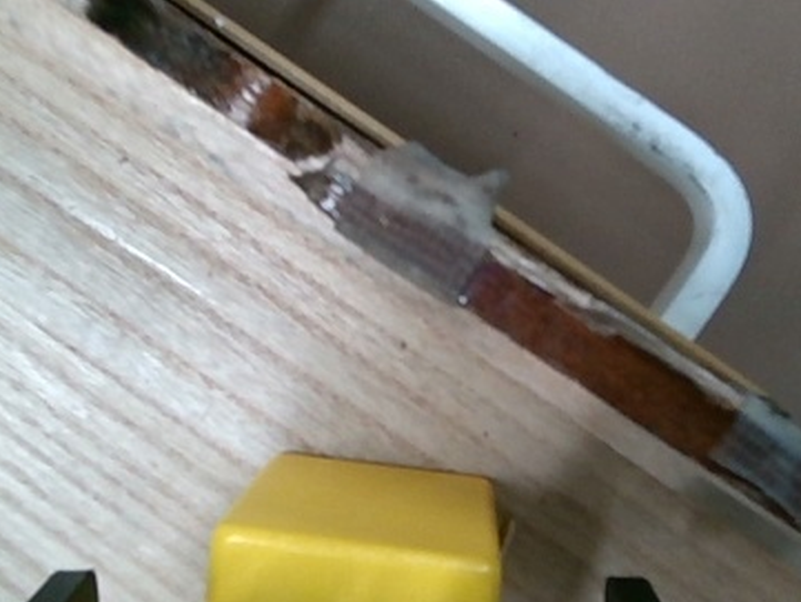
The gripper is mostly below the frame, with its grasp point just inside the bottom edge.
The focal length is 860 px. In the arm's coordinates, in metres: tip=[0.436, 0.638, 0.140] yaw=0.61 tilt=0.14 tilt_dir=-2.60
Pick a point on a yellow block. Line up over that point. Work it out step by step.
Yellow block: pixel (353, 572)
Where the gripper would land: (359, 598)
Gap right in the picture ≈ 0.004 m
Gap up in the picture ≈ 0.014 m
Picture right, in the arm's axes = (cos(yaw), sin(yaw)) = (cos(0.61), sin(0.61)) = (0.820, 0.573)
Picture up, in the arm's axes = (-sin(yaw), cos(yaw)) = (-0.573, 0.820)
Move = gap right × picture right + gap up × picture up = 0.004 × (0.820, 0.573) + 0.014 × (-0.573, 0.820) = (-0.005, 0.014) m
New position = tip + move = (0.436, 0.638) + (-0.005, 0.014) = (0.431, 0.652) m
Distance to move = √((-0.005)² + 0.014²) = 0.015 m
Lined up before moving (within 0.02 m)? 0.015 < 0.02, so yes
